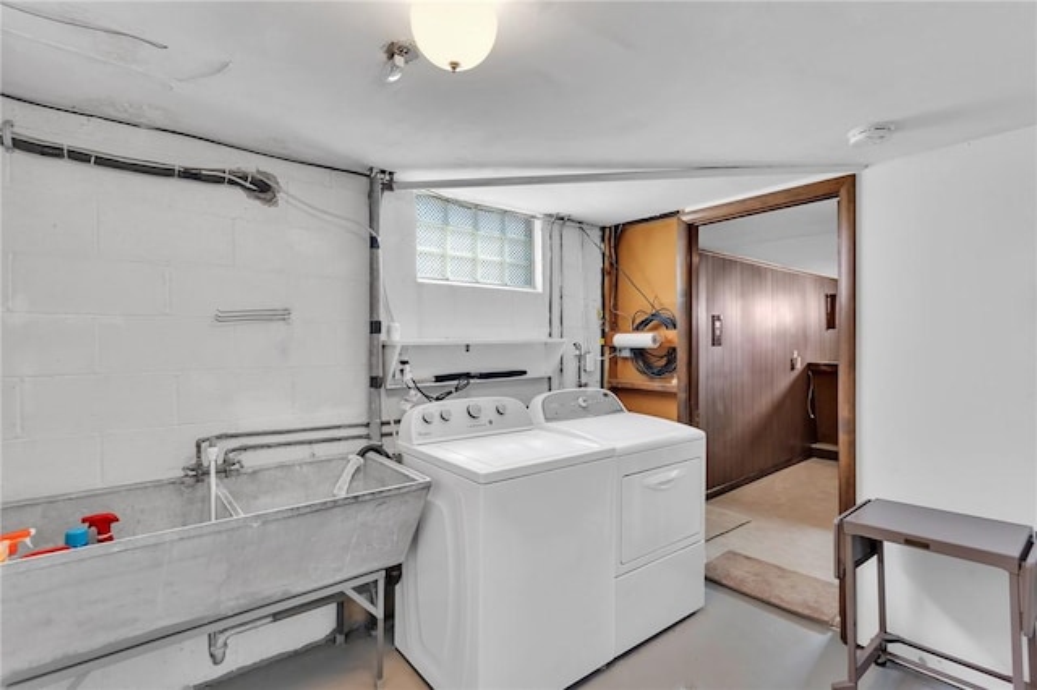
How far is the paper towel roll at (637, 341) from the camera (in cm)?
328.1
